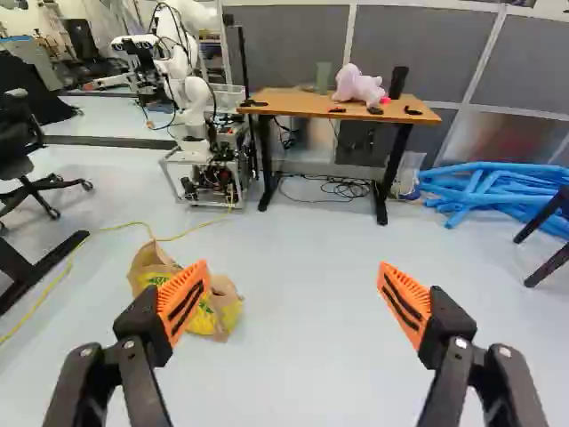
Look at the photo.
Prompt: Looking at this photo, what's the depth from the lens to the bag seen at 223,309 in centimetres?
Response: 80

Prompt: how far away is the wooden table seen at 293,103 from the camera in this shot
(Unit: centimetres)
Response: 123

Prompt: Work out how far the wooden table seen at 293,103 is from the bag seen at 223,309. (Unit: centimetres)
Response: 113

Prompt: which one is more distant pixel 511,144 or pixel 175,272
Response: pixel 511,144

